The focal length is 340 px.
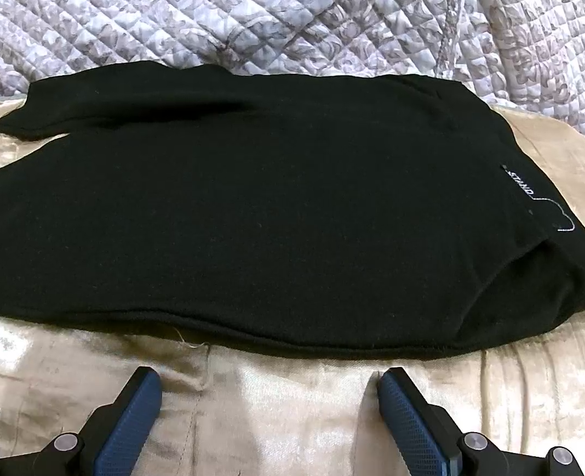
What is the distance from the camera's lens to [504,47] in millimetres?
359

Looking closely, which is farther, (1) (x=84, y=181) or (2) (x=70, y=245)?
(1) (x=84, y=181)

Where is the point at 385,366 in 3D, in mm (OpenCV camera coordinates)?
(35, 46, 113)

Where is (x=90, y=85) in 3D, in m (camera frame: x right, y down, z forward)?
(-0.230, -0.189, 0.315)

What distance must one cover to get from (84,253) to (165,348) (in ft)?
0.208

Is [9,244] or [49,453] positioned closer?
[49,453]

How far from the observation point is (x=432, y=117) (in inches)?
10.53

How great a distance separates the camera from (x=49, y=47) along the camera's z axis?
13.73 inches

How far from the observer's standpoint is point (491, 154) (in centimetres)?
22.8

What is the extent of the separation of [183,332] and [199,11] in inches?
16.50

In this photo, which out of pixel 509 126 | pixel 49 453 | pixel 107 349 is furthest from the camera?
pixel 509 126

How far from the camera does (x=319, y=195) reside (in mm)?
175

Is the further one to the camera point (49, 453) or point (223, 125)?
point (223, 125)

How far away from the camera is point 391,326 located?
11.6cm

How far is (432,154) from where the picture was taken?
0.716ft

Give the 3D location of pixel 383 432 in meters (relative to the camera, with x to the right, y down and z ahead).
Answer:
(0.031, 0.063, 0.095)

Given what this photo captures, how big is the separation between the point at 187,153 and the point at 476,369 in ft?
0.650

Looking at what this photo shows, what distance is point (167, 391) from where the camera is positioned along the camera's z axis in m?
0.100

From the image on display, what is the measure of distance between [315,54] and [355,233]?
0.348m

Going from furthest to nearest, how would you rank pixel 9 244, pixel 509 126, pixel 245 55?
pixel 245 55 → pixel 509 126 → pixel 9 244

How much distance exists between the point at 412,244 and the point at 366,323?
53 millimetres

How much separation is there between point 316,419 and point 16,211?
0.675 feet

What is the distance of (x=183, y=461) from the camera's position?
83 mm
